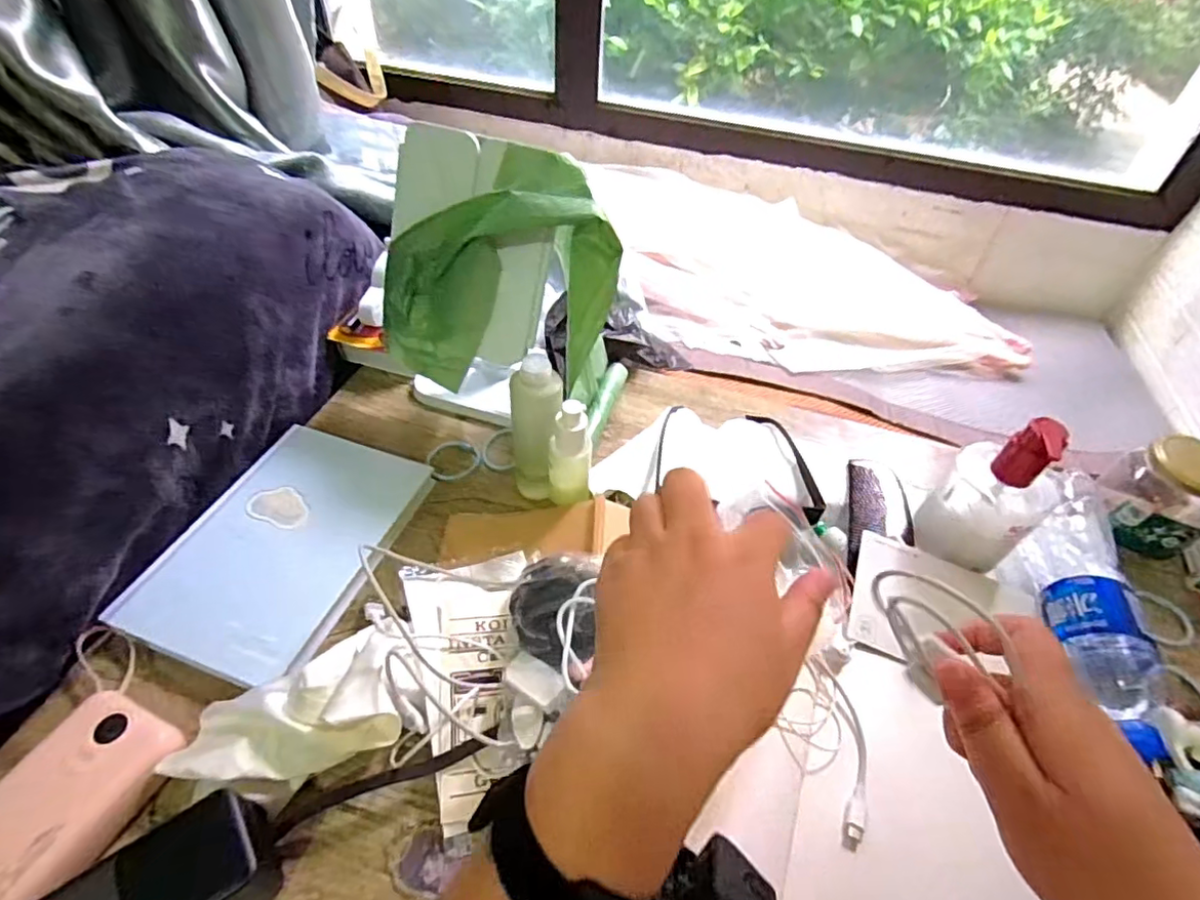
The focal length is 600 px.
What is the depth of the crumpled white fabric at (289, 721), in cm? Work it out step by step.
Endpoints: (161, 774), (395, 627)
Actual span ≈ 17.0 cm
Span in the image = √((395 − 161)² + (774 − 627)²) = 276 px
Depth = focal length × actual span / span in the image = 600 × 17.0 / 276 = 37.0 cm
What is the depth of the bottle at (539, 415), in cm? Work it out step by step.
Endpoints: (535, 348), (542, 500)
Actual span ≈ 12.2 cm
Span in the image = √((542 − 535)² + (500 − 348)²) = 152 px
Depth = focal length × actual span / span in the image = 600 × 12.2 / 152 = 48.2 cm
